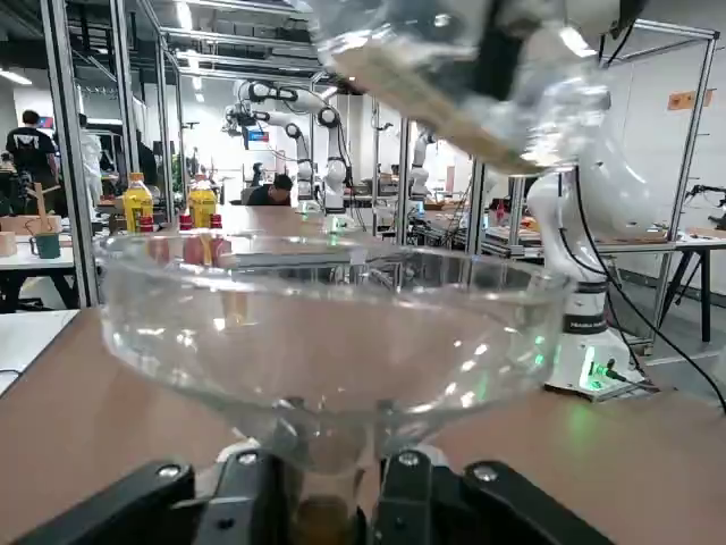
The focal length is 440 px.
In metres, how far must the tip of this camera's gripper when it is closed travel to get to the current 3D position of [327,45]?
0.14

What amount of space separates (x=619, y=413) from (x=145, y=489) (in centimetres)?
81.2

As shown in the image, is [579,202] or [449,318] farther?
[579,202]

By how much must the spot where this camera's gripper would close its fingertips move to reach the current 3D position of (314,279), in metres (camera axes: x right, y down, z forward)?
(-0.016, -0.050, 0.053)

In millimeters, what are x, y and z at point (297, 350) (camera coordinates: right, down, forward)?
(-14, 15, 89)

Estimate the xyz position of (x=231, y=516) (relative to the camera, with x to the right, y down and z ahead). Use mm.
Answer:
(-24, 43, 80)

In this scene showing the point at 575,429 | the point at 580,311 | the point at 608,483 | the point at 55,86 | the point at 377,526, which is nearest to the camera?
the point at 377,526

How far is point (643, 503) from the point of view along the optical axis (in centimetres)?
53.3

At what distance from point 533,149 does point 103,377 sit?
851 mm

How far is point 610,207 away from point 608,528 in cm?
44.7

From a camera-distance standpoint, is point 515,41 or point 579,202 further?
point 579,202

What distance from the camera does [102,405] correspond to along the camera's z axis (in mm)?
703

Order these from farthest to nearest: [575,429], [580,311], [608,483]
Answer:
[580,311]
[575,429]
[608,483]

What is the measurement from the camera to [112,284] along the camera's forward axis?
98mm

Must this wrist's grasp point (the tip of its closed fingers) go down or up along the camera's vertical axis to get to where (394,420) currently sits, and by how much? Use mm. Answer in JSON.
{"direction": "up", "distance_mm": 20}

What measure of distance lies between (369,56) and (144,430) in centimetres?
65.9

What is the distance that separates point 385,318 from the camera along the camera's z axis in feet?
0.29

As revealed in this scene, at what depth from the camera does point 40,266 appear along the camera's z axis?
62.65 inches

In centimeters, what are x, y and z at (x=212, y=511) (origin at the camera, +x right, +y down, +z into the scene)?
(-2.9, 4.4, 8.2)

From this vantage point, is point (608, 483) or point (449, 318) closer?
point (449, 318)

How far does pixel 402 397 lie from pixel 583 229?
2.405 feet

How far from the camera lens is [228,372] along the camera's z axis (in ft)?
0.30

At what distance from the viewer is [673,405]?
760mm

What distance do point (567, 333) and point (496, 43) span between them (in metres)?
0.71

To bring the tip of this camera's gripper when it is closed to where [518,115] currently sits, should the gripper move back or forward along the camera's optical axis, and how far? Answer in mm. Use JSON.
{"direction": "forward", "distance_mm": 30}

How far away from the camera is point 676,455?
0.62 m

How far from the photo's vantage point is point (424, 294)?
91 mm
